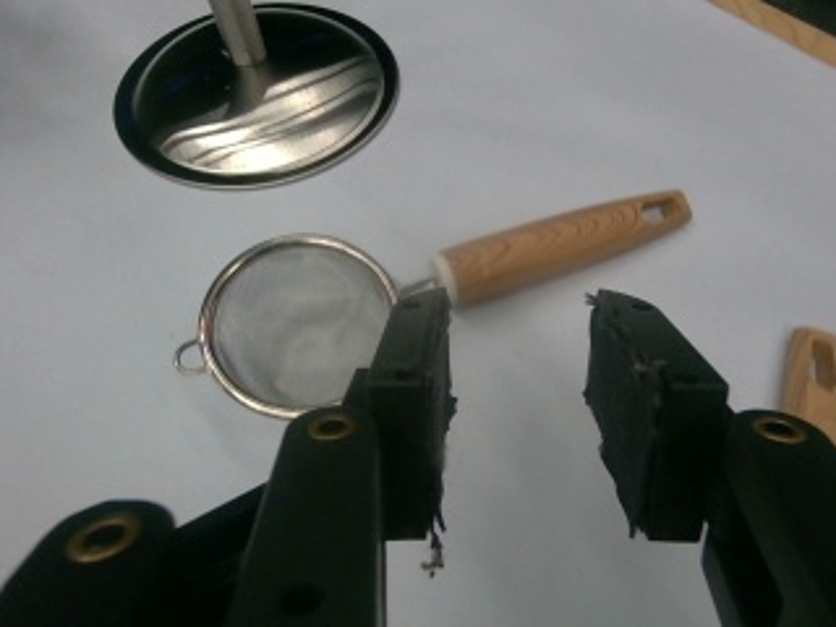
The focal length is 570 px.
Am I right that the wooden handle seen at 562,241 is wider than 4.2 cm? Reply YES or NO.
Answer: NO
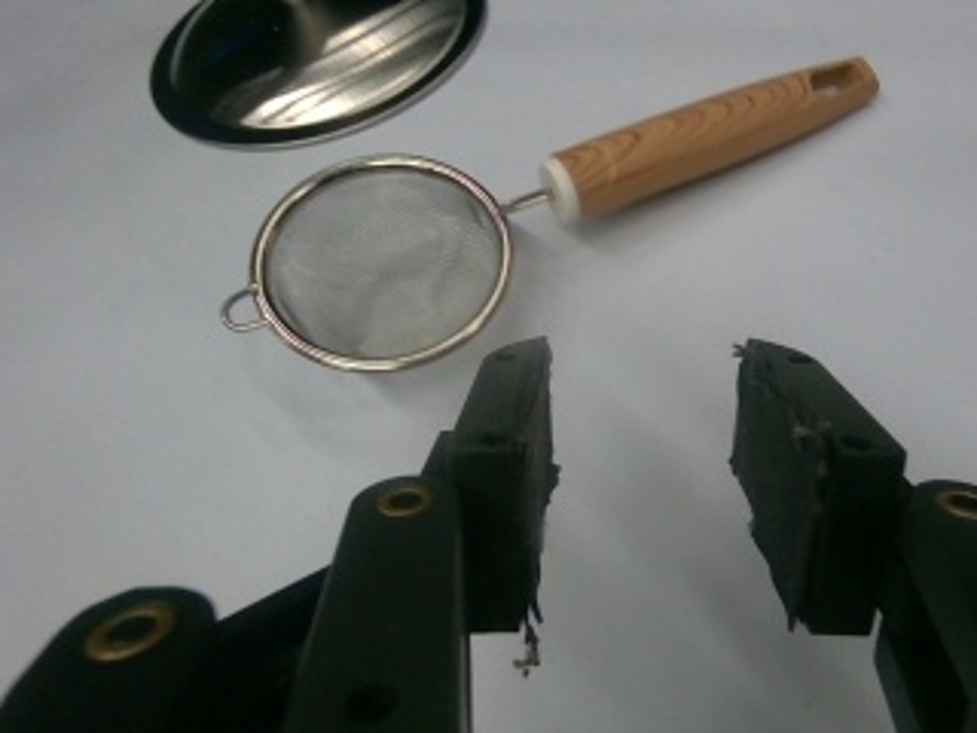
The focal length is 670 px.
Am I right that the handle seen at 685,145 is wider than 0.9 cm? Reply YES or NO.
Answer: YES
